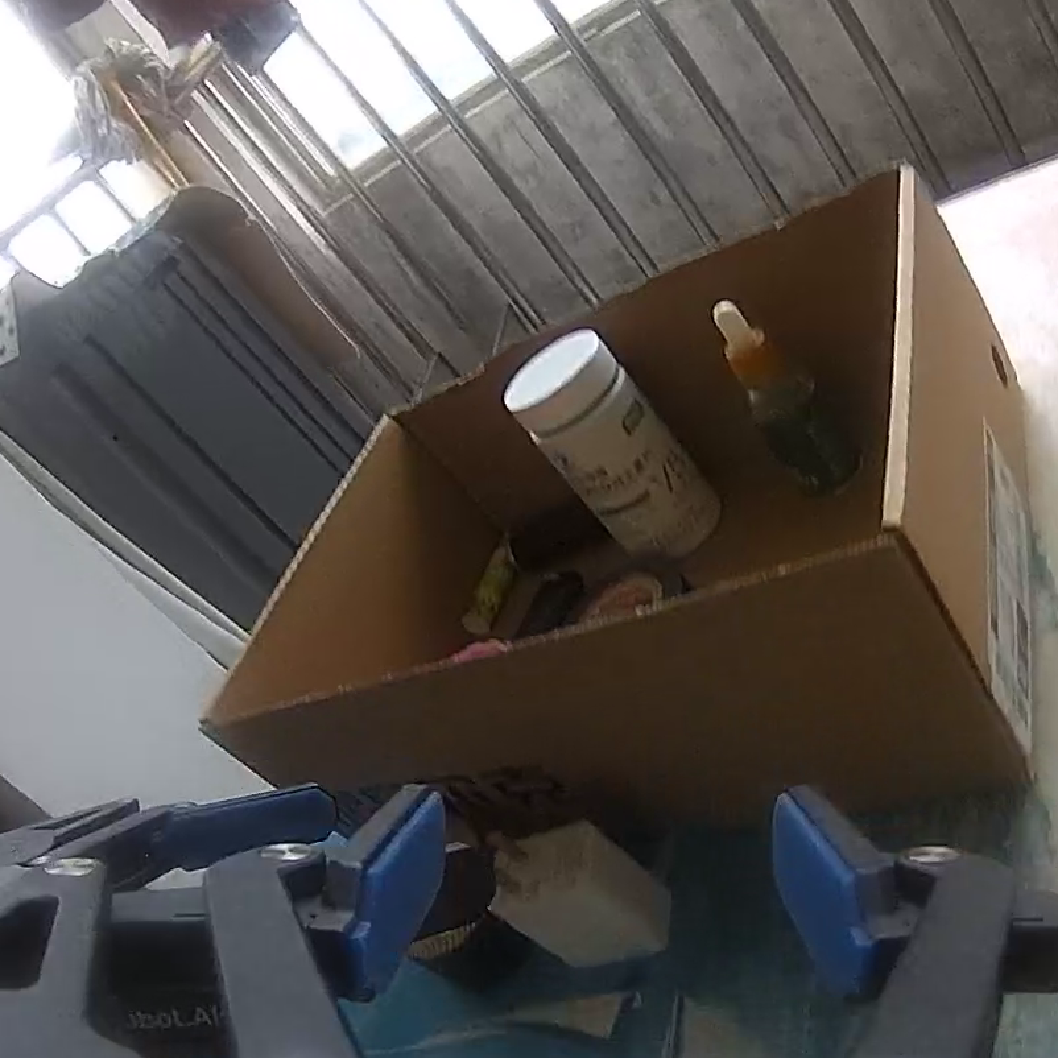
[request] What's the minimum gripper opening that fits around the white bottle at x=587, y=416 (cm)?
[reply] 5.1 cm
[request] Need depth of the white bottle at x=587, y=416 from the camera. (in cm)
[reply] 43.2 cm
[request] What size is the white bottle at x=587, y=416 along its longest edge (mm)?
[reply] 118 mm
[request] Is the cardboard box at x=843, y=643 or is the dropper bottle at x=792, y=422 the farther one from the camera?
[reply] the dropper bottle
